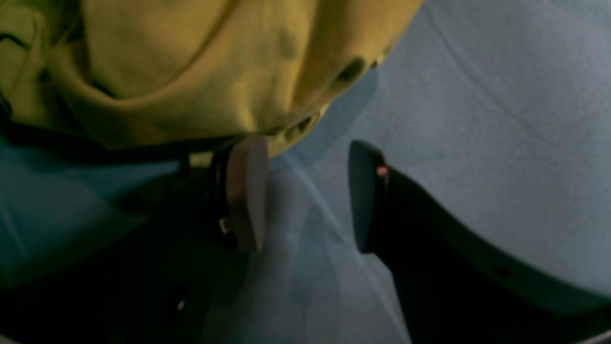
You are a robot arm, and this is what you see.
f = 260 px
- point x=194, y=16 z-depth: 10.0 centimeters
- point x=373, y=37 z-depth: 10.4 centimeters
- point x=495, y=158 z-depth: 15.3 centimeters
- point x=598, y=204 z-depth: 15.3 centimeters
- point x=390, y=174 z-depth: 8.6 centimeters
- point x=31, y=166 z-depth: 13.5 centimeters
